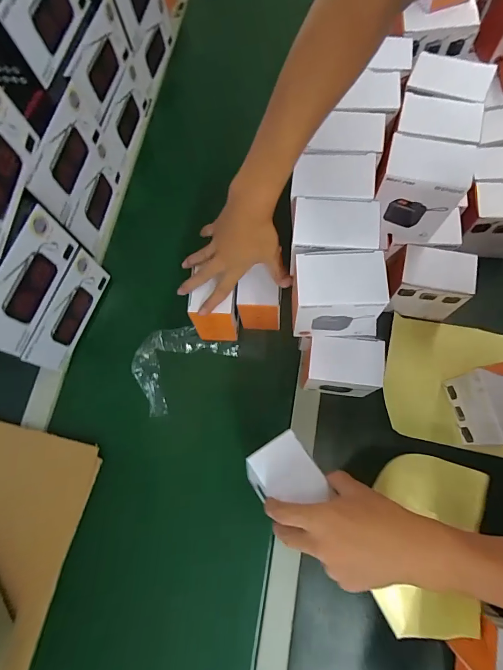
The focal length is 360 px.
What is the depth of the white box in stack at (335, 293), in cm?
44.7
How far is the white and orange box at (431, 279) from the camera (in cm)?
56.0
